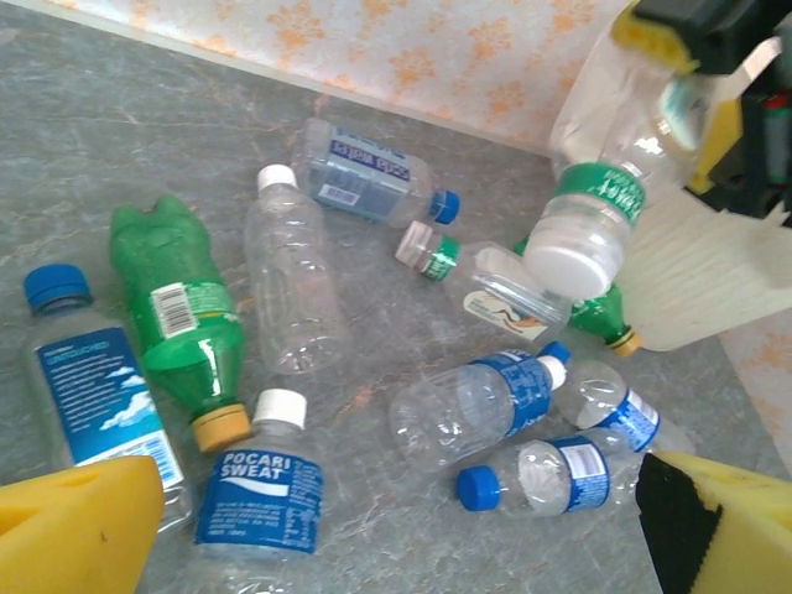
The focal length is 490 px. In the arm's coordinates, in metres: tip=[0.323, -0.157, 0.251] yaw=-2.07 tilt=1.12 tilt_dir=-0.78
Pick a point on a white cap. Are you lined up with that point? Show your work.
White cap: at (276, 177)
Where the gripper would land if lowered straight down: (202, 565)
Offset right in the image ≈ -0.003 m
Offset up in the image ≈ 0.266 m
Image right, in the arm's axes = (cos(yaw), sin(yaw)) = (cos(-2.07), sin(-2.07)) = (-0.479, -0.878)
Image up, in the arm's axes = (-sin(yaw), cos(yaw)) = (0.878, -0.479)
Move = offset right × image right + offset up × image up = -0.003 × (-0.479, -0.878) + 0.266 × (0.878, -0.479) = (0.235, -0.125) m
Target = tip + move = (0.323, -0.157) + (0.235, -0.125) = (0.558, -0.282) m
Length of the move = √(0.235² + (-0.125)²) = 0.266 m
Lined up (within 0.02 m)? 0.266 ≥ 0.02, so no
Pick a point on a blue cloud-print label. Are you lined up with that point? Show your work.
Blue cloud-print label: at (87, 389)
Where the gripper would land if lowered straight down: (202, 565)
Offset right in the image ≈ -0.075 m
Offset up in the image ≈ 0.072 m
Image right, in the arm's axes = (cos(yaw), sin(yaw)) = (cos(-2.07), sin(-2.07)) = (-0.479, -0.878)
Image up, in the arm's axes = (-sin(yaw), cos(yaw)) = (0.878, -0.479)
Move = offset right × image right + offset up × image up = -0.075 × (-0.479, -0.878) + 0.072 × (0.878, -0.479) = (0.099, 0.031) m
Target = tip + move = (0.323, -0.157) + (0.099, 0.031) = (0.422, -0.126) m
Length of the move = √(0.099² + 0.031²) = 0.104 m
Lined up (within 0.02 m)? 0.104 ≥ 0.02, so no
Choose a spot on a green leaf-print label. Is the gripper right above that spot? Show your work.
Green leaf-print label: at (611, 188)
Where the gripper would land if lowered straight down: (202, 565)
Offset right in the image ≈ 0.104 m
Offset up in the image ≈ 0.131 m
Image right, in the arm's axes = (cos(yaw), sin(yaw)) = (cos(-2.07), sin(-2.07)) = (-0.479, -0.878)
Image up, in the arm's axes = (-sin(yaw), cos(yaw)) = (0.878, -0.479)
Move = offset right × image right + offset up × image up = 0.104 × (-0.479, -0.878) + 0.131 × (0.878, -0.479) = (0.065, -0.154) m
Target = tip + move = (0.323, -0.157) + (0.065, -0.154) = (0.388, -0.311) m
Length of the move = √(0.065² + (-0.154)²) = 0.167 m
Lined up (within 0.02 m)? 0.167 ≥ 0.02, so no
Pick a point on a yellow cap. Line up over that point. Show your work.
Yellow cap: at (222, 428)
Where the gripper would land if lowered straight down: (202, 565)
Offset right in the image ≈ -0.005 m, ignoring height (the point only appears right of the landing spot because of the viewpoint)
Offset up in the image ≈ 0.068 m
Image right, in the arm's axes = (cos(yaw), sin(yaw)) = (cos(-2.07), sin(-2.07)) = (-0.479, -0.878)
Image up, in the arm's axes = (-sin(yaw), cos(yaw)) = (0.878, -0.479)
Move = offset right × image right + offset up × image up = -0.005 × (-0.479, -0.878) + 0.068 × (0.878, -0.479) = (0.062, -0.028) m
Target = tip + move = (0.323, -0.157) + (0.062, -0.028) = (0.385, -0.185) m
Length of the move = √(0.062² + (-0.028)²) = 0.068 m
Lined up before the move (within 0.02 m)? 0.068 ≥ 0.02, so no
